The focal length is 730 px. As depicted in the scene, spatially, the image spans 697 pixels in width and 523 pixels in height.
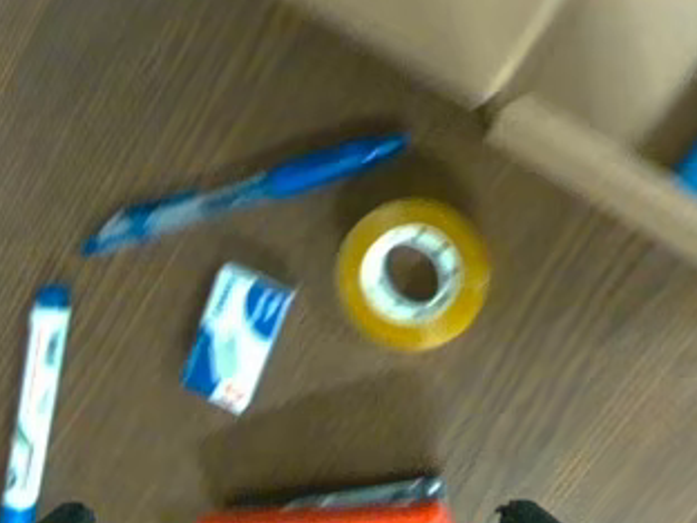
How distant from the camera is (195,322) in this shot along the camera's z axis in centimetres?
30.9

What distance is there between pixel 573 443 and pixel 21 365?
0.24 meters

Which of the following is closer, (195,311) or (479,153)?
(479,153)

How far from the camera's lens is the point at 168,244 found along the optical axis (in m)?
0.31

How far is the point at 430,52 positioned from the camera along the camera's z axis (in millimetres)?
189

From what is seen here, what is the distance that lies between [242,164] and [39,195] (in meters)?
0.10

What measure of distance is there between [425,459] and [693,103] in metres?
0.17

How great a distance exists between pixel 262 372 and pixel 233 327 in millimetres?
29

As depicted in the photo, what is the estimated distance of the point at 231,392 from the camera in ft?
0.95

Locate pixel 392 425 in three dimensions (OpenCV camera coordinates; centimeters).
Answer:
(1.7, 6.8, 29.9)

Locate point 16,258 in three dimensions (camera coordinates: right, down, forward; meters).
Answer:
(-0.151, -0.001, 0.320)

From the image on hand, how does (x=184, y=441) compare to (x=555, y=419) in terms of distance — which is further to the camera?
(x=184, y=441)

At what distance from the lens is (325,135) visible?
293mm

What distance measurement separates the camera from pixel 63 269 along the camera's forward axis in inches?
12.46

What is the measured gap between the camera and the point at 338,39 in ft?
0.95

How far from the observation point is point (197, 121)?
30.1 centimetres

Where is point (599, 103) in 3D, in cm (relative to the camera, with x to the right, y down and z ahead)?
(9.2, -5.8, 27.6)

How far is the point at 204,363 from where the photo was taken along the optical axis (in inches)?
11.49

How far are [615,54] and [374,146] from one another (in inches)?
3.69

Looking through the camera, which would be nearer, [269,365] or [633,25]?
[633,25]

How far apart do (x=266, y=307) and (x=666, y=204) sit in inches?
6.09
